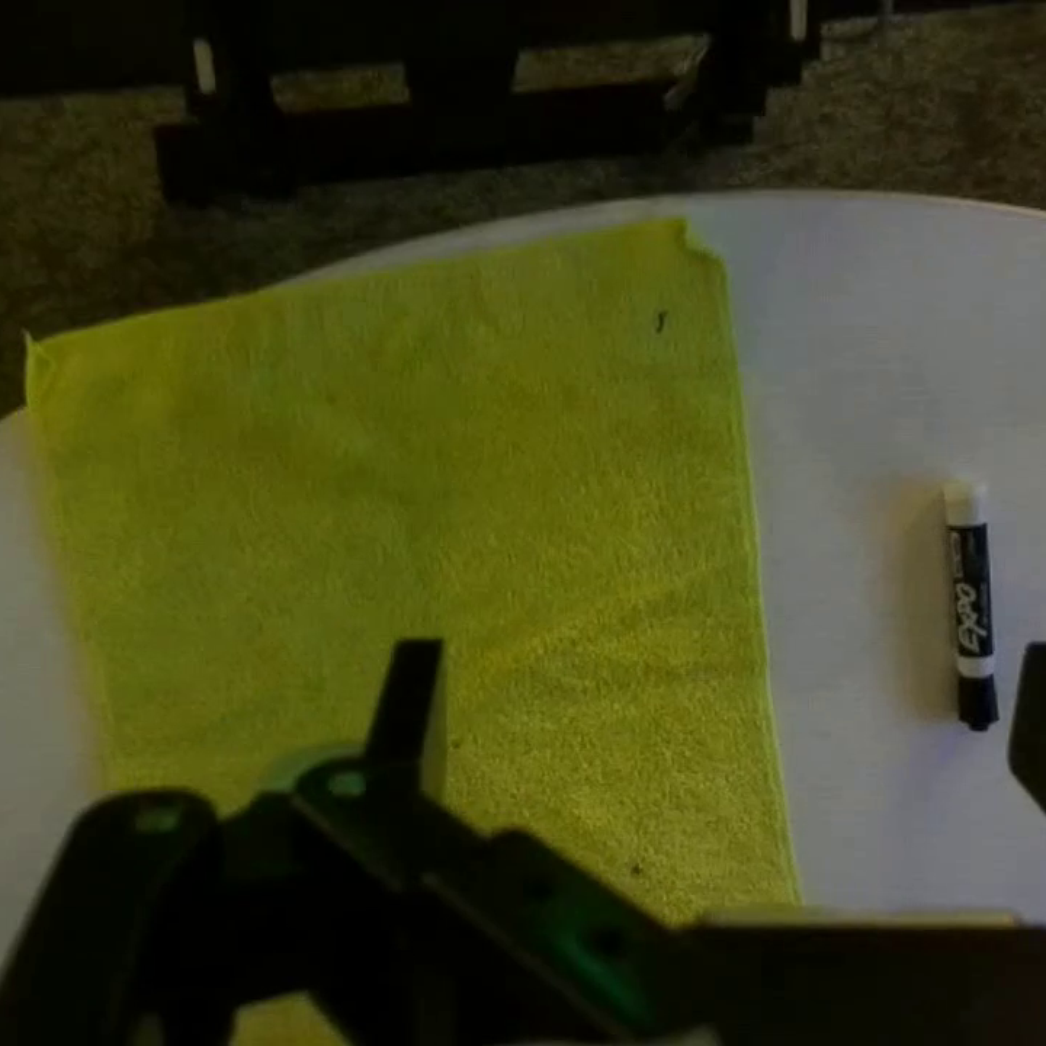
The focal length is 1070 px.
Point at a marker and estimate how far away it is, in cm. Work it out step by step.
Location: (972, 609)
Edges: (962, 480), (980, 731)
Size in pixels = sqrt((980 - 962)^2 + (731 - 480)^2) = 252 px
Actual size: about 12.1 cm
Distance = focal length * actual size / size in pixels = 1070 * 12.1 / 252 = 51.4 cm
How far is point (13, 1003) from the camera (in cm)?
8.4
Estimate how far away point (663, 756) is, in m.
0.516
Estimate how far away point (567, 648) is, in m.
0.502
